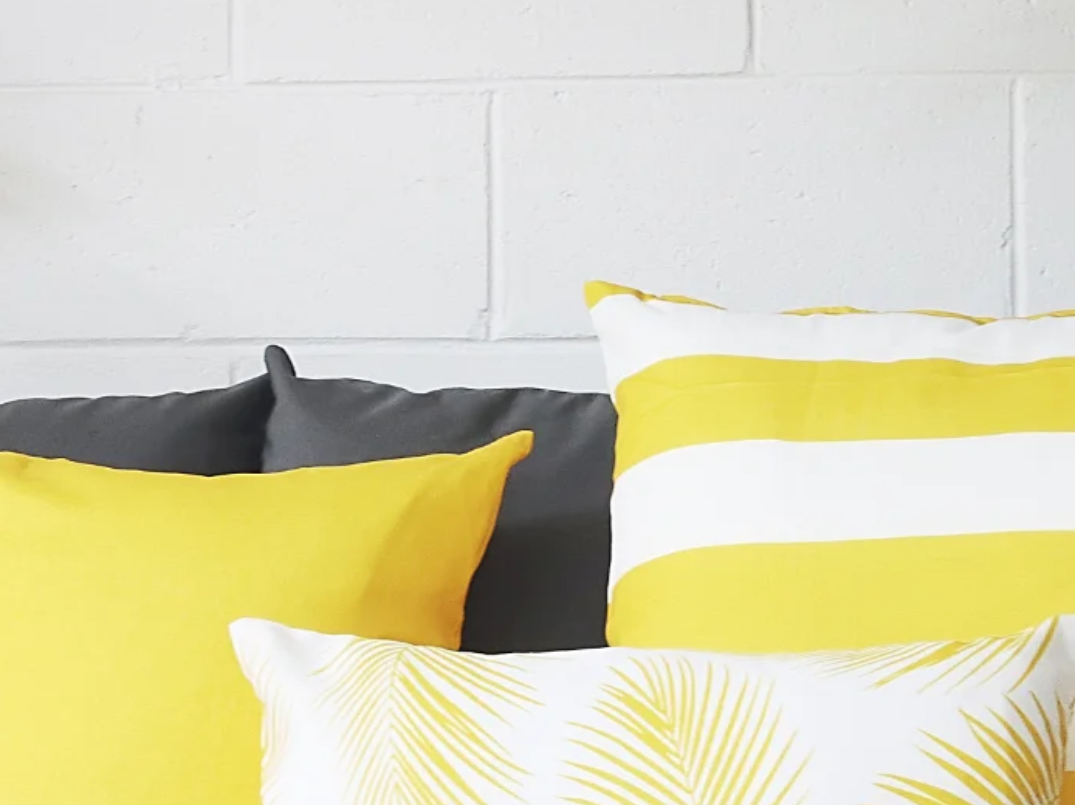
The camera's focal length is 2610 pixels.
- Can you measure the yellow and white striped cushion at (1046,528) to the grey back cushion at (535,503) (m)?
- roughly 0.417 meters
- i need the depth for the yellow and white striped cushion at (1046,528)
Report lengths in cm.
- roughly 162.3 centimeters
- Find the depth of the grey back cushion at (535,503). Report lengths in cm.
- roughly 186.3 centimeters
